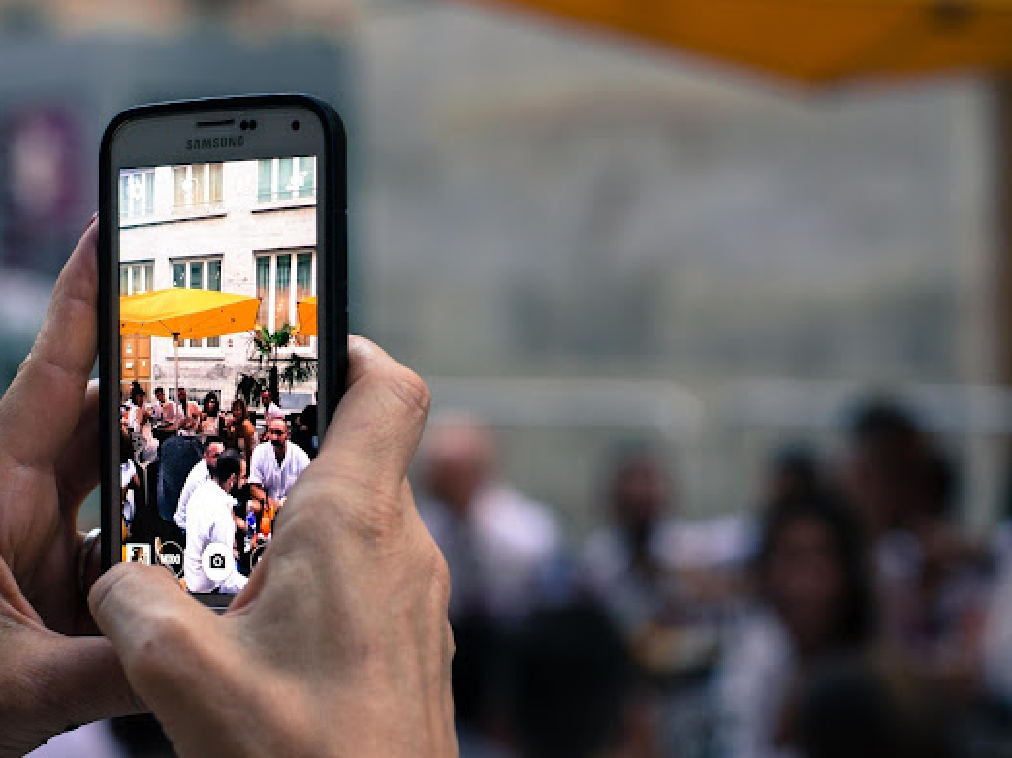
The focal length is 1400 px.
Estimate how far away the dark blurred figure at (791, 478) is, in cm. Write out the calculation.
Edge pixels: (809, 448), (768, 504)
True size: about 22.9 cm
Apparent size = sqrt((809 - 768)^2 + (504 - 448)^2) = 69 px
Distance from the camera = focal length * true size / apparent size = 1400 * 22.9 / 69 = 464.6 cm
